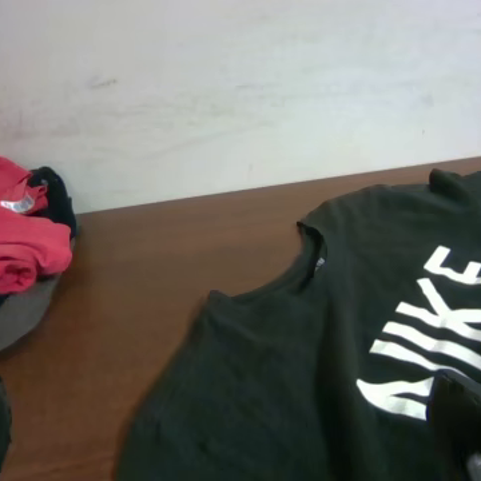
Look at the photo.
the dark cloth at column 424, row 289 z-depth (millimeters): 402
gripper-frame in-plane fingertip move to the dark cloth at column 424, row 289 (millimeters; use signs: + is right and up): 188, -145
